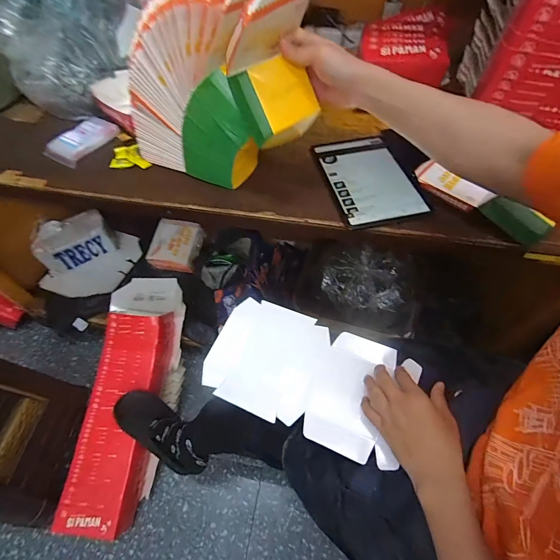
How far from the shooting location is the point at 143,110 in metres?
0.580

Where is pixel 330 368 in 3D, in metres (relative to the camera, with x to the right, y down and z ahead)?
(0.084, 0.145, 0.535)

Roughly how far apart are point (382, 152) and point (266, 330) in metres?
0.440

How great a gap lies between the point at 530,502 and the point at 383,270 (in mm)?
686

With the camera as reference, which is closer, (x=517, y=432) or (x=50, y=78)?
(x=517, y=432)

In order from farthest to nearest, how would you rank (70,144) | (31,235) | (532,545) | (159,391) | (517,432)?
(31,235) > (159,391) > (70,144) > (517,432) > (532,545)

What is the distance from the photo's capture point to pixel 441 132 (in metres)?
0.433

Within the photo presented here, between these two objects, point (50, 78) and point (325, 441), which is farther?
point (50, 78)

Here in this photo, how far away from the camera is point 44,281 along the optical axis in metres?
1.266

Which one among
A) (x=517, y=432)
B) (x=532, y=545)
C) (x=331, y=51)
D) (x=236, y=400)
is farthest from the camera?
(x=236, y=400)

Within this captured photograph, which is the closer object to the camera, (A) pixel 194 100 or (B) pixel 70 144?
(A) pixel 194 100

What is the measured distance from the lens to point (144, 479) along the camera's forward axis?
100.9 cm

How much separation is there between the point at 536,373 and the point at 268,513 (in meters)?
0.941

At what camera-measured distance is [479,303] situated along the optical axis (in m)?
0.860

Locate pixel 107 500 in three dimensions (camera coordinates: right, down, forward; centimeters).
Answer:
(-49.0, 62.6, 92.5)

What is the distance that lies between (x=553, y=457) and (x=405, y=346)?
0.786 ft

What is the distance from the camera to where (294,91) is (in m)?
0.481

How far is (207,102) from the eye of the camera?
20.09 inches

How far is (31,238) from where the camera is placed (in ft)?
4.039

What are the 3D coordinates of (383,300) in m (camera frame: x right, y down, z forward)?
(0.307, 0.061, 0.965)

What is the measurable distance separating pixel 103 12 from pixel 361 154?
75.8 cm

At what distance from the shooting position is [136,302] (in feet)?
3.871

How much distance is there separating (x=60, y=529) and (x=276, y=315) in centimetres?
88.7
